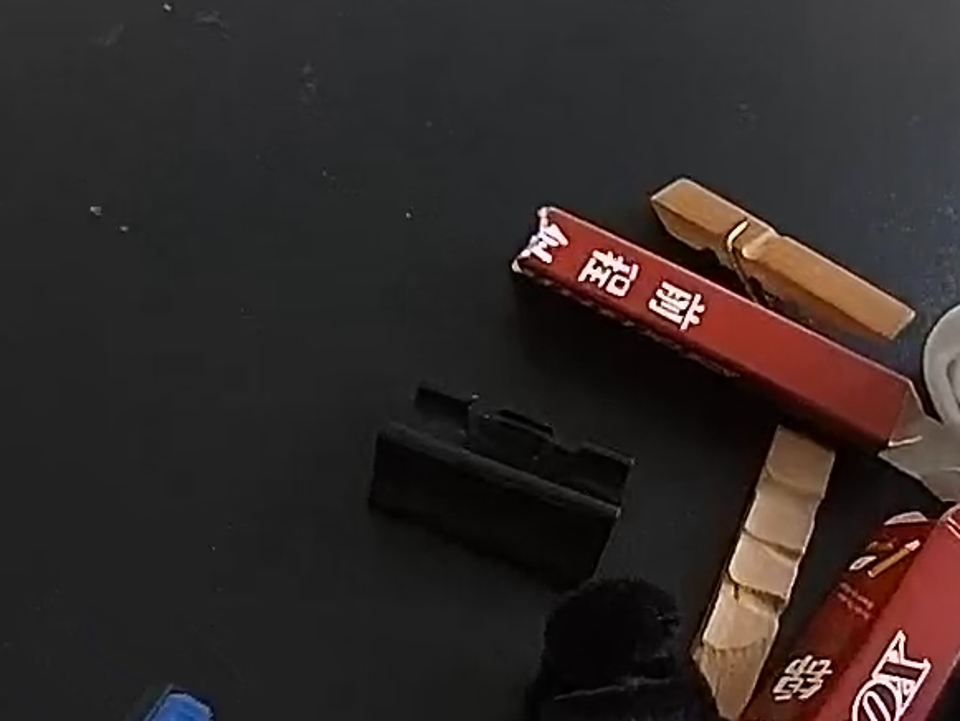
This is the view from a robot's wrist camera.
The wooden clip @ (706,220) is how far from the black plastic clip @ (486,475) in centimetres? No need to be exact. 8 centimeters
Can you estimate how long the black plastic clip @ (486,475) is in centimetres? No need to be exact. 4 centimeters
Which one is more distant from the lens: the wooden clip @ (706,220) or the black plastic clip @ (486,475)? the wooden clip
